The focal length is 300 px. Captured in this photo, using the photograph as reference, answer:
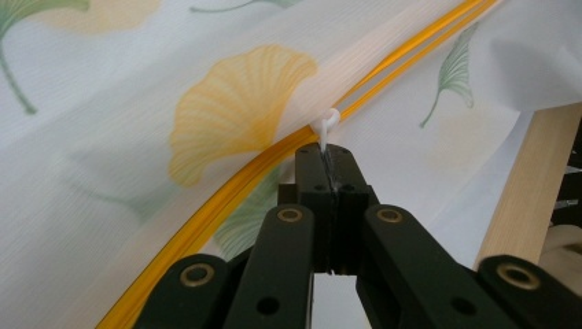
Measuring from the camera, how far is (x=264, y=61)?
104 mm

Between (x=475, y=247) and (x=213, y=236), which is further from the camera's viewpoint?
(x=475, y=247)

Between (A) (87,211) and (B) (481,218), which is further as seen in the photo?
(B) (481,218)

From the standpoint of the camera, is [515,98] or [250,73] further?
[515,98]

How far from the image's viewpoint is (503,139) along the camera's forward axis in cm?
20.4

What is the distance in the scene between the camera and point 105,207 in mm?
91

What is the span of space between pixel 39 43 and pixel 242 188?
0.305 feet

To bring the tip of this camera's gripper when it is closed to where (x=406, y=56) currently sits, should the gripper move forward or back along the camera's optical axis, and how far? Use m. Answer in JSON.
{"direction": "forward", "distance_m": 0.038}

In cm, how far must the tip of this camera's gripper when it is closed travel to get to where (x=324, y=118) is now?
2.2

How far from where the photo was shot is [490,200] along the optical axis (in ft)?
0.642

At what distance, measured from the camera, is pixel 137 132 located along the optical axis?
0.094 metres

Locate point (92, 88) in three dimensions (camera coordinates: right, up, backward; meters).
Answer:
(-0.065, 0.025, -0.096)

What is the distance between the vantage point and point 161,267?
9.5 centimetres

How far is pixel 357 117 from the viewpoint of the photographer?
0.492ft

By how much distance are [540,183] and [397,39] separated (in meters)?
0.198

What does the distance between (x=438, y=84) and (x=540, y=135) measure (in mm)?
139

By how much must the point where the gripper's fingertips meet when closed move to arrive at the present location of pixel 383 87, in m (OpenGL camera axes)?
(0.038, 0.042, -0.041)

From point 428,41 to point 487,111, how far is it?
0.082 metres

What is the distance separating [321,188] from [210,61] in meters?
0.060

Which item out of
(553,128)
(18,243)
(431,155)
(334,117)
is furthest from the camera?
(553,128)

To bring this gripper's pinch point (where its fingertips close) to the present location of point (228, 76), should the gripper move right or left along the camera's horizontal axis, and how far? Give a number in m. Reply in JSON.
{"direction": "left", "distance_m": 0.031}

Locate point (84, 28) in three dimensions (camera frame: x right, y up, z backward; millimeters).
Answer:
(-83, 55, -118)

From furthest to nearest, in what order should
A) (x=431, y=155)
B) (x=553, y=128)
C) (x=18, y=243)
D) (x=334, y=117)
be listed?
(x=553, y=128) → (x=431, y=155) → (x=334, y=117) → (x=18, y=243)

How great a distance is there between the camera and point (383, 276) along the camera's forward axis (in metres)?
0.068

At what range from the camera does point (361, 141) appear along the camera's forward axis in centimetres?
15.3

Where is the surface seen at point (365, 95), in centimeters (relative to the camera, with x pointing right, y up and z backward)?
(3.7, 3.4, -14.6)

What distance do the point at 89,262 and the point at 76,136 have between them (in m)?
0.039
